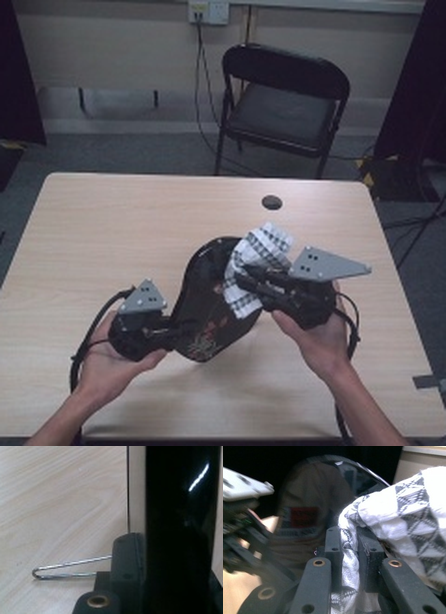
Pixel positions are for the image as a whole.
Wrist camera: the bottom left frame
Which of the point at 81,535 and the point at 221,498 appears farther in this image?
the point at 221,498

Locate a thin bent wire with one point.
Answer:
(65, 566)

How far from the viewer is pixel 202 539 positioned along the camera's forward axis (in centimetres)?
6.0

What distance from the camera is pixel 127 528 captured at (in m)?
0.262

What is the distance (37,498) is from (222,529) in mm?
184

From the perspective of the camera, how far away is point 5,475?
0.282 m

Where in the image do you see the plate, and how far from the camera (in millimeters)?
(181, 481), 56 millimeters

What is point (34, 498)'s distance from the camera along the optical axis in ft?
0.877

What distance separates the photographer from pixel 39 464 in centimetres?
30.0

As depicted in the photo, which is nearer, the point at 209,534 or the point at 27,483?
the point at 209,534

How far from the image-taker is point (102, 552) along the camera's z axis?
239 millimetres

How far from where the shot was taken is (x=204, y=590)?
0.064m

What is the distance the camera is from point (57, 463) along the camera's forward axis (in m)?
0.306

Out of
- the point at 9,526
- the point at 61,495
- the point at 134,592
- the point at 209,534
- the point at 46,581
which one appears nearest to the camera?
the point at 209,534

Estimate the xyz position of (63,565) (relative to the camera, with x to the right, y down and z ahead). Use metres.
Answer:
(-0.038, 0.029, 0.226)

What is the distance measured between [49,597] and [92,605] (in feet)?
0.467

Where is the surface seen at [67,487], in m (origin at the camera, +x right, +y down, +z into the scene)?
(-0.043, -0.042, 0.284)

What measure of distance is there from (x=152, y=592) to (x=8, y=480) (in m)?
0.248
